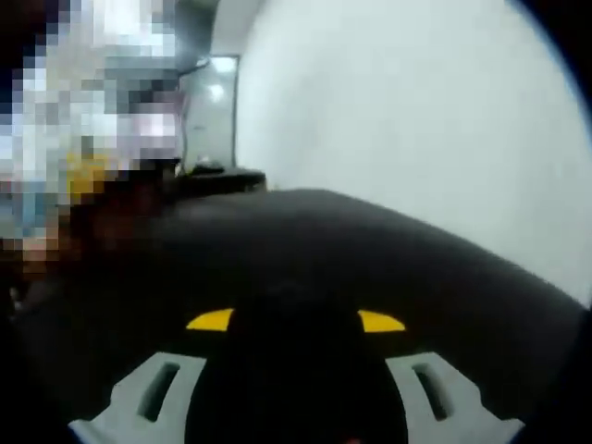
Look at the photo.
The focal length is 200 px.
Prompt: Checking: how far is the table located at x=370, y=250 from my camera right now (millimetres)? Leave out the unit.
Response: 225

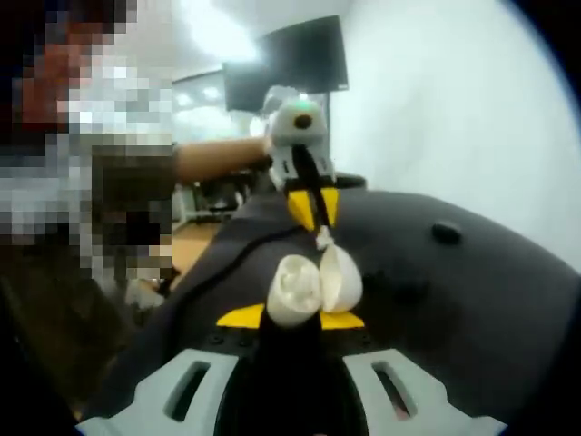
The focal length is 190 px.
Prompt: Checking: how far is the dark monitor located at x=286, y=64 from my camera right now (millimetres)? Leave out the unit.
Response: 608

